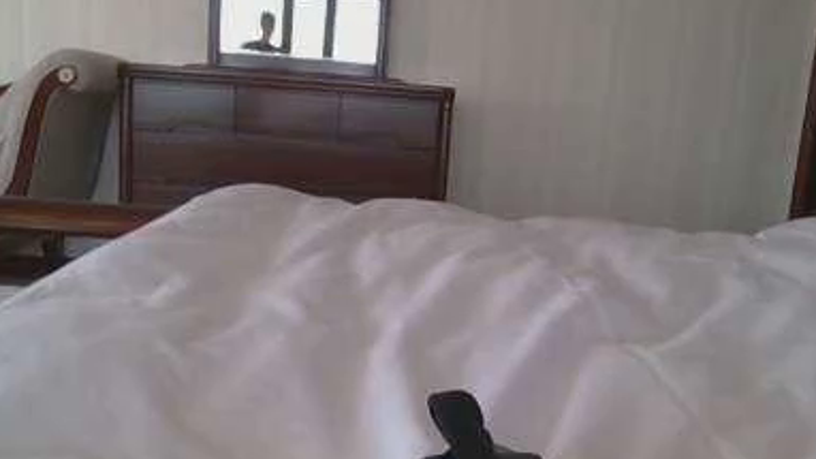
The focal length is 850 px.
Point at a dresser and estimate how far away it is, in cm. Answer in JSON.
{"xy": [204, 127], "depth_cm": 293.4}
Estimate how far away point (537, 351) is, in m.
0.618
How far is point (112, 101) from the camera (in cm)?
299.3
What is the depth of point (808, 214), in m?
3.578
